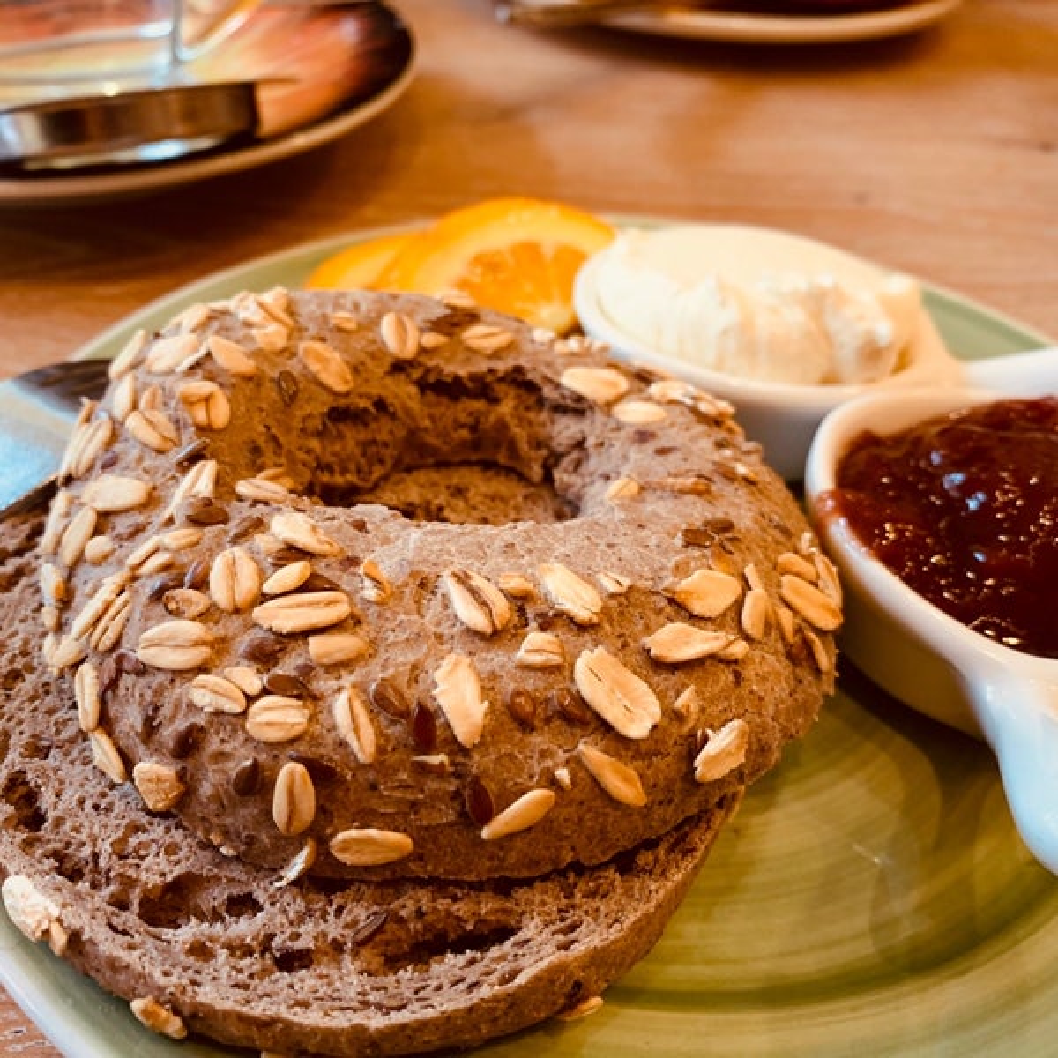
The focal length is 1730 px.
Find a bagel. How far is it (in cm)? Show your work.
Pixel: (422, 593)
Edge pixels: (48, 536), (831, 649)
Span in the image = sqrt((831 - 48)**2 + (649 - 536)**2) = 791 px
True span ~ 11.6 cm
Depth = focal length * true span / span in the image = 1730 * 11.6 / 791 = 25.4 cm
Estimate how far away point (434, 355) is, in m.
0.294
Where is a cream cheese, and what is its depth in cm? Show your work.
Pixel: (759, 302)
Edge pixels: (596, 274), (914, 330)
Span in the image = sqrt((914 - 596)**2 + (330 - 274)**2) = 323 px
True span ~ 6.0 cm
Depth = focal length * true span / span in the image = 1730 * 6.0 / 323 = 32.1 cm
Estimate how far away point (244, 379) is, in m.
0.280
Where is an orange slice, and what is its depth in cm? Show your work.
Pixel: (503, 258)
Edge pixels: (383, 268), (609, 242)
Span in the image = sqrt((609 - 383)**2 + (268 - 242)**2) = 227 px
True span ~ 4.6 cm
Depth = focal length * true span / span in the image = 1730 * 4.6 / 227 = 35.1 cm
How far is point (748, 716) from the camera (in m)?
0.251
